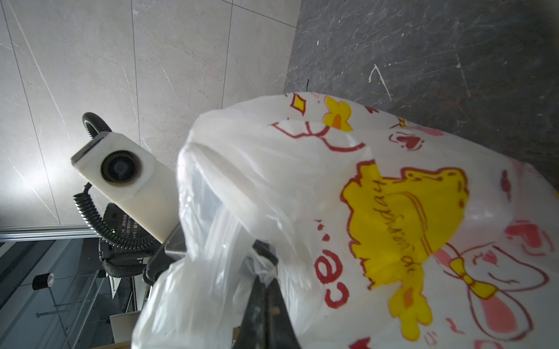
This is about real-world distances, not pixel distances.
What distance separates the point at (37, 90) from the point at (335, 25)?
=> Just about 0.748m.
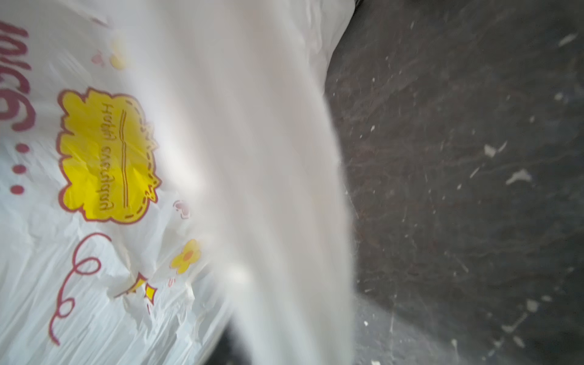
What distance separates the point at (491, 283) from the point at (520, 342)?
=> Just about 0.028m.
